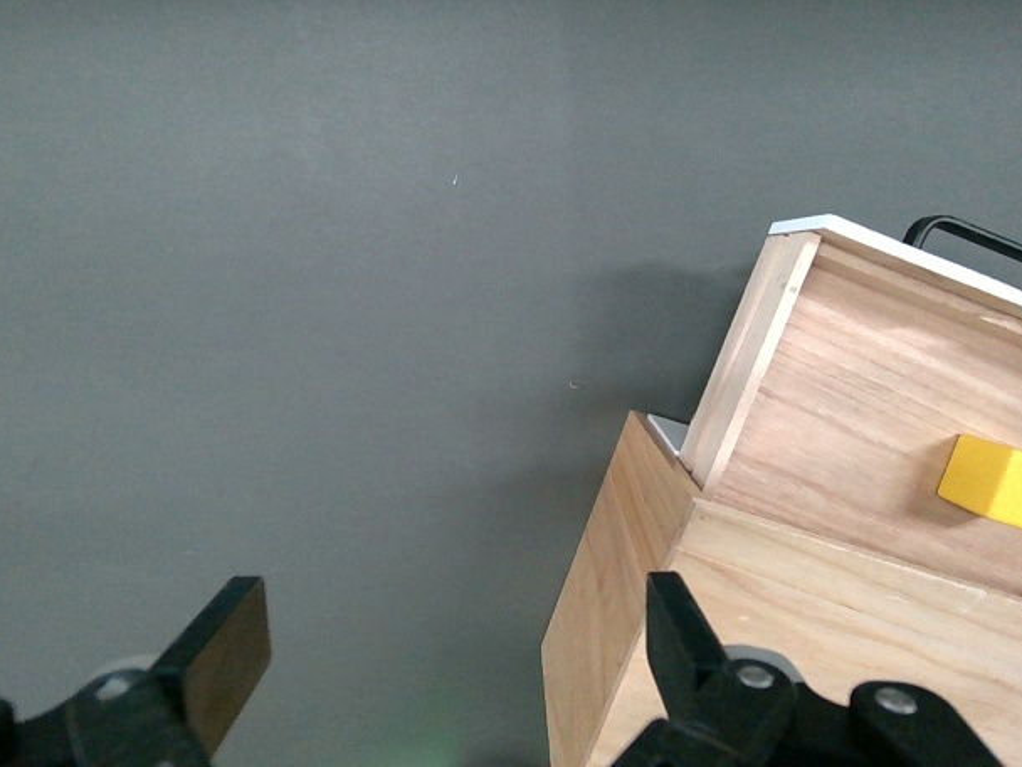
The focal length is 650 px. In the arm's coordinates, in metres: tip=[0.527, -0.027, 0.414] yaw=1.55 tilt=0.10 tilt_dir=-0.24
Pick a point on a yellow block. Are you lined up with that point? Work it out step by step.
Yellow block: at (987, 480)
Spot straight below the gripper: (500, 351)
Error right in the picture ≈ 0.333 m
Error up in the picture ≈ -0.068 m
Picture right, in the arm's axes = (cos(yaw), sin(yaw)) = (cos(1.55), sin(1.55)) = (0.021, 1.000)
Picture up, in the arm's axes = (-sin(yaw), cos(yaw)) = (-1.000, 0.021)
Move = error right · picture right + error up · picture up = 0.333 · (0.021, 1.000) + (-0.068) · (-1.000, 0.021) = (0.075, 0.332) m
New position = tip + move = (0.527, -0.027) + (0.075, 0.332) = (0.602, 0.305) m
Length of the move = √(0.075² + 0.332²) = 0.340 m
Lined up (within 0.02 m)? 0.340 ≥ 0.02, so no
